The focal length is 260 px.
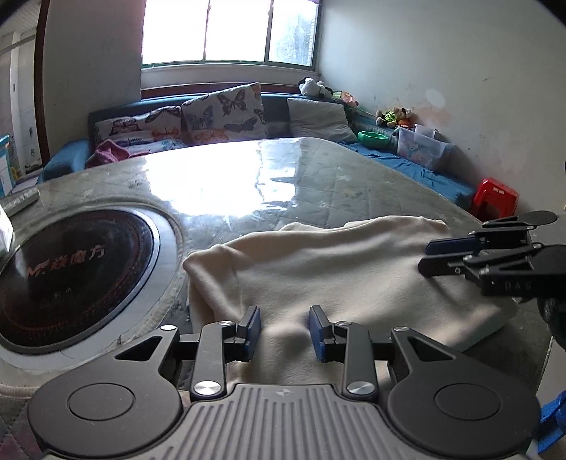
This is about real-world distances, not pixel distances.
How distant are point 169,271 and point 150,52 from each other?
275.8 cm

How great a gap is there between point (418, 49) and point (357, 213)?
236.4 centimetres

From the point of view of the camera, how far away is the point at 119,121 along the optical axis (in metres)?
1.325

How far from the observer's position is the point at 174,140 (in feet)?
4.963

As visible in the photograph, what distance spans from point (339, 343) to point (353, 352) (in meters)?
0.016

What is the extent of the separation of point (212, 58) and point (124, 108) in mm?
1307

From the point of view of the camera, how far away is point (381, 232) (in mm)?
221

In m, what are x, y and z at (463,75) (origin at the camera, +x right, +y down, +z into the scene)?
(1.394, -1.350, 1.367)

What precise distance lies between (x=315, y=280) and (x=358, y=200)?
0.224 metres

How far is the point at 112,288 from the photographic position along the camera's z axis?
19.5 centimetres

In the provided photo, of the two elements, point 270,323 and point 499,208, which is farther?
point 499,208

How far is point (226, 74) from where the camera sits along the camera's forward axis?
2180 millimetres

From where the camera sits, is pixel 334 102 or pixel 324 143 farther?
pixel 334 102

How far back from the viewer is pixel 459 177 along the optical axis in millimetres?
1725

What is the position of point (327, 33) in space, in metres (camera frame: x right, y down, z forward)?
(0.501, -2.564, 2.340)

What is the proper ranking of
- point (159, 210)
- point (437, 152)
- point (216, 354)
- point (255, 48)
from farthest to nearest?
point (255, 48)
point (437, 152)
point (159, 210)
point (216, 354)

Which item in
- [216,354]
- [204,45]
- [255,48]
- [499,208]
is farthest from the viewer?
[255,48]

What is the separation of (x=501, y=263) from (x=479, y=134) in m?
2.071

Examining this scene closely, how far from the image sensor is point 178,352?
88 mm

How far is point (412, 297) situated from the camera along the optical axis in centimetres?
17.4

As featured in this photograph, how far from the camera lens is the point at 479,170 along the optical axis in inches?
61.36

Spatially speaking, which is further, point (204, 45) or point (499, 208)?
point (204, 45)

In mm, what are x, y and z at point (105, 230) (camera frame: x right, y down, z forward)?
(-221, -22, 271)
